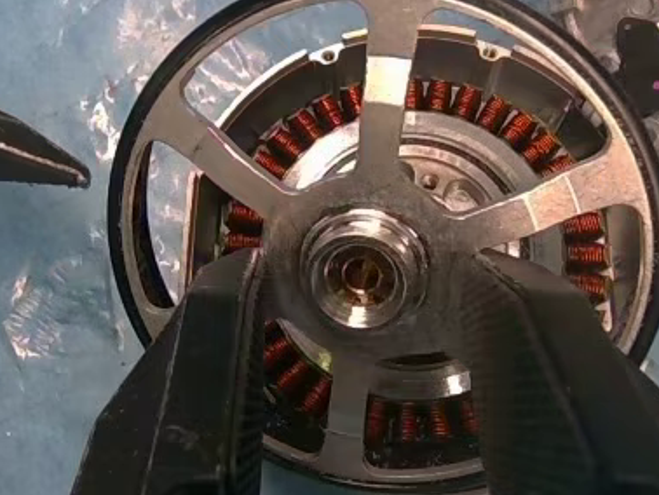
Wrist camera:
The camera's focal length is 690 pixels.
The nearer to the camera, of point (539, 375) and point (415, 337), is point (539, 375).
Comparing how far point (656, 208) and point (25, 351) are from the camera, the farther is point (25, 351).
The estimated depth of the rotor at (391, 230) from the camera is 0.095 m.
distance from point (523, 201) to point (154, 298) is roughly 0.063 m
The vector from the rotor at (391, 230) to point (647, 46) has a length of 0.081 m.
